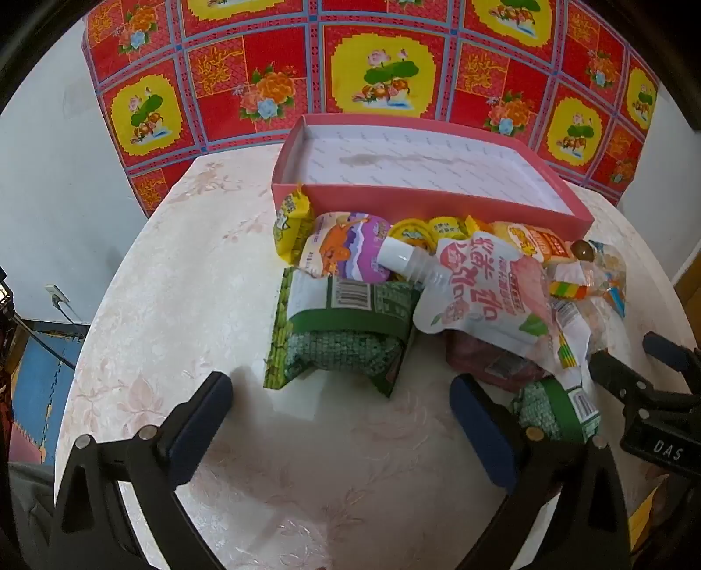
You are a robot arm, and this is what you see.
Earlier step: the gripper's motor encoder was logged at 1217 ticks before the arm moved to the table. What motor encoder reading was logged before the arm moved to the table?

The motor encoder reading was 1217 ticks.

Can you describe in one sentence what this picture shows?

A dark two-fingered gripper is held over a pale floral-patterned table with assorted packaged snacks and an empty pink box, in front of a bright red and yellow patterned cloth.

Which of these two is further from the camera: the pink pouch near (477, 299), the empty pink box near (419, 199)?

Looks like the empty pink box.

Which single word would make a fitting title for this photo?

Snacks

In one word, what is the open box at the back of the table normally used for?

Storage

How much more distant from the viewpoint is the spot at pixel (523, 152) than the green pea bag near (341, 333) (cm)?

Roughly 14.7 centimetres.

